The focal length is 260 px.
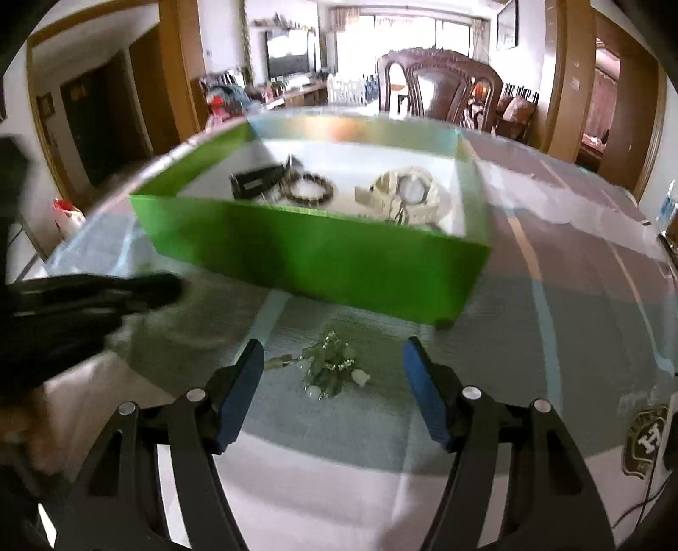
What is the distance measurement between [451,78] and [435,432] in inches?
39.08

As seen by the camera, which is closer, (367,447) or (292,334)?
(367,447)

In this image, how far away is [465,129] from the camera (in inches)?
19.41

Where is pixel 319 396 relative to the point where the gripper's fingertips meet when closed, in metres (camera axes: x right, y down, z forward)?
(-0.010, 0.031, 0.007)

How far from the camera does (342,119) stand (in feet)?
0.88

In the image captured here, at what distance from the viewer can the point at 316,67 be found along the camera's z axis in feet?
13.58

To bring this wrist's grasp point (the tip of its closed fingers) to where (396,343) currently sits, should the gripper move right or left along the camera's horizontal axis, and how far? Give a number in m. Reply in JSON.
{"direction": "right", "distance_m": 0.037}

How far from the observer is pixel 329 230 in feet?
0.43

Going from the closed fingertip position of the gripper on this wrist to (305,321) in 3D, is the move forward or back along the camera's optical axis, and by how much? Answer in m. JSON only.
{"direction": "forward", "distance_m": 0.041}

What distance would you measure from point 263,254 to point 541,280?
234 millimetres

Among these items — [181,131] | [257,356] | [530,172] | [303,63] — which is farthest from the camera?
[303,63]

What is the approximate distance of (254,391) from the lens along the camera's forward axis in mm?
95

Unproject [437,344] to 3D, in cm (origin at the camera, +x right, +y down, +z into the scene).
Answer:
(6.5, 4.4, 15.4)

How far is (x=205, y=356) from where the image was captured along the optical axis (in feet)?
0.50

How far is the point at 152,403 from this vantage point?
12.6cm

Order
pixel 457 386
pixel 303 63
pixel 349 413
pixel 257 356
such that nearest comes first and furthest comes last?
pixel 457 386
pixel 257 356
pixel 349 413
pixel 303 63

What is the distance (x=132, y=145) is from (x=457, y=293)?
4845mm

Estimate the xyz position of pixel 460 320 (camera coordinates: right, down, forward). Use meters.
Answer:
(0.087, 0.031, 0.164)

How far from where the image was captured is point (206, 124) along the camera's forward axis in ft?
8.26

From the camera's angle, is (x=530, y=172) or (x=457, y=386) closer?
(x=457, y=386)

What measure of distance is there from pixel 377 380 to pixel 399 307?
0.155ft

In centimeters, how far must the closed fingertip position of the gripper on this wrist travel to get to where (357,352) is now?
3.0

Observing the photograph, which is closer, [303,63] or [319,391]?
[319,391]

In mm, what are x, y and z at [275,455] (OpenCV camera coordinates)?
(-32, 95, 112)

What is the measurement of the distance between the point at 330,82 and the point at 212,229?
511.2cm

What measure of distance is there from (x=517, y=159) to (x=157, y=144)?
14.171 feet

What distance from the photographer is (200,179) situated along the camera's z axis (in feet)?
0.84
